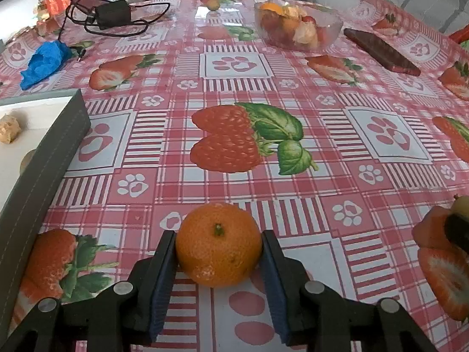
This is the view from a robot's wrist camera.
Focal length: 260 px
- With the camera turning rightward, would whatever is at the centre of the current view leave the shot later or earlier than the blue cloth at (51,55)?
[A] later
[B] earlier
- A
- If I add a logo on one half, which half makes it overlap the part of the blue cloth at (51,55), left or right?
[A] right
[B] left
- B
